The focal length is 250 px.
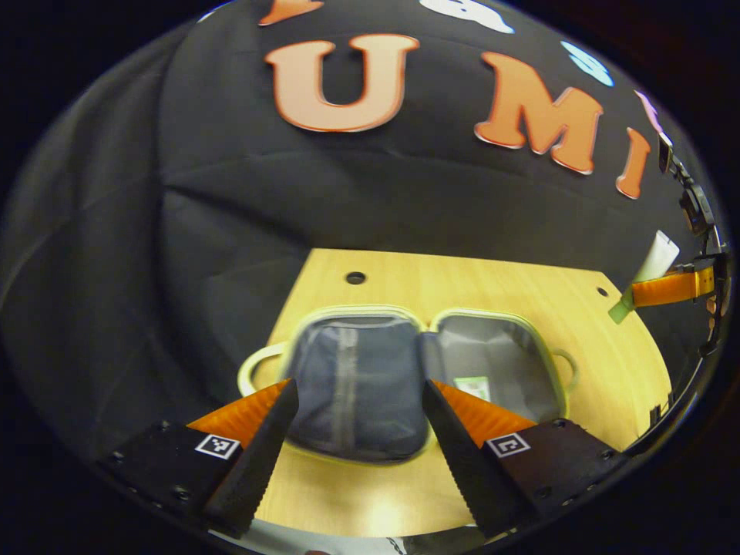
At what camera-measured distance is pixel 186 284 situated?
64.3cm

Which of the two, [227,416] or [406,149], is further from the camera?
[406,149]

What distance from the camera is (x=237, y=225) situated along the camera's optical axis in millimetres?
652

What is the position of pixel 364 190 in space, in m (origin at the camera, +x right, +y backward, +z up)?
(-0.013, -0.567, 0.240)

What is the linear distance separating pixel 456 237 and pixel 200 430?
2.002 ft

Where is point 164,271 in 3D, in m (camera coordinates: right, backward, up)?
(-0.647, -0.581, 0.025)

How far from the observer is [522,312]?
407 mm

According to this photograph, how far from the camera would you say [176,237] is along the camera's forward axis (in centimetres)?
57.7

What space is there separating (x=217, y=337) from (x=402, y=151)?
90.2 centimetres

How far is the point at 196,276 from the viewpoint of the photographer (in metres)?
0.65

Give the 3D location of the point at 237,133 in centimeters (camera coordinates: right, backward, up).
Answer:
(-33.2, -46.2, 42.2)

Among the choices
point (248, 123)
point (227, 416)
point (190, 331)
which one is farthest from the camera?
point (190, 331)

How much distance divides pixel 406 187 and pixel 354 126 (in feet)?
0.65

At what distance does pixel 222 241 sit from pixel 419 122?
2.153ft

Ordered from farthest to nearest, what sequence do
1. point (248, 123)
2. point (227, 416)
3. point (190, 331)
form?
1. point (190, 331)
2. point (248, 123)
3. point (227, 416)

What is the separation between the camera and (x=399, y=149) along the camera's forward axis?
46.0 centimetres

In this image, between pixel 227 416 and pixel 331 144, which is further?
pixel 331 144

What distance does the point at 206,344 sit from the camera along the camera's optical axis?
2.476 ft

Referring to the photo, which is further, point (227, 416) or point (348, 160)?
point (348, 160)

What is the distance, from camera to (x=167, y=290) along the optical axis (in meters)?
0.60

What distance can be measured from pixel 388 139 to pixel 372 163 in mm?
78

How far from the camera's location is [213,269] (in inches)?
26.65

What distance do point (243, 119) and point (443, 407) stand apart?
71.4cm
